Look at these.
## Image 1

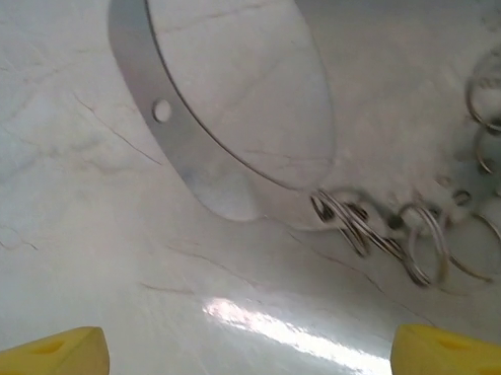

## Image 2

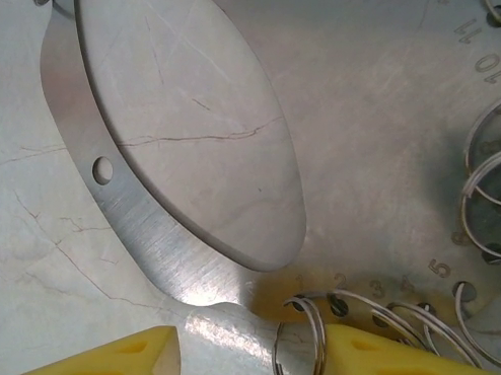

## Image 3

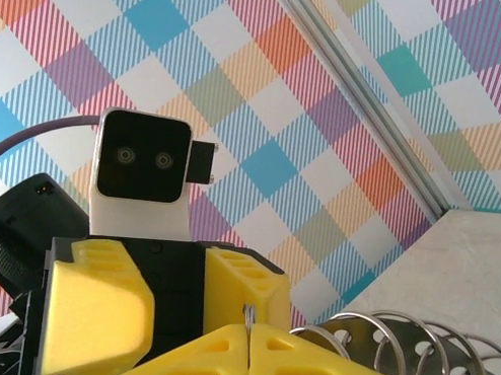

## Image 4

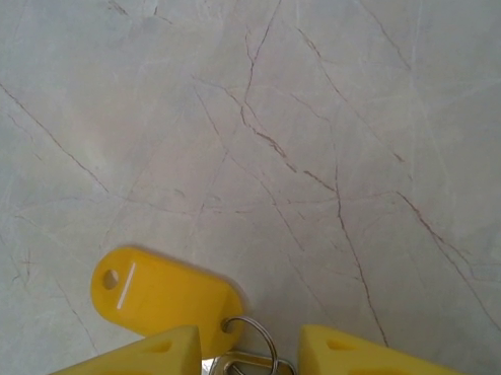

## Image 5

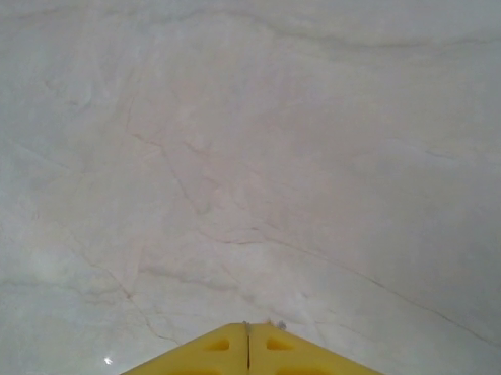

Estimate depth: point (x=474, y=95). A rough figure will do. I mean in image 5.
23 cm
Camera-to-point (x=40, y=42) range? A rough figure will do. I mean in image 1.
18 cm
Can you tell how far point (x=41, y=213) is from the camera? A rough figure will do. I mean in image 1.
19 cm
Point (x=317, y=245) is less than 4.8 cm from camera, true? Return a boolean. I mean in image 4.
False
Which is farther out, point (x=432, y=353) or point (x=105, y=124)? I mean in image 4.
Point (x=105, y=124)
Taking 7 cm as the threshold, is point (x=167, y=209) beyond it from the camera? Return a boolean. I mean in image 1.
True
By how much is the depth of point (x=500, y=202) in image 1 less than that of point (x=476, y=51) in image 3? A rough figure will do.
46 cm
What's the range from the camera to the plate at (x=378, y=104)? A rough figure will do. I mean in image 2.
9 cm
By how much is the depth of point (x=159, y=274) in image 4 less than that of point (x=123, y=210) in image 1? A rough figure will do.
5 cm
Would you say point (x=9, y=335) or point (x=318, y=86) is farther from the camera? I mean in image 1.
Point (x=9, y=335)
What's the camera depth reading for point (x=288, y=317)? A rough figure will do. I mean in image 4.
10 cm
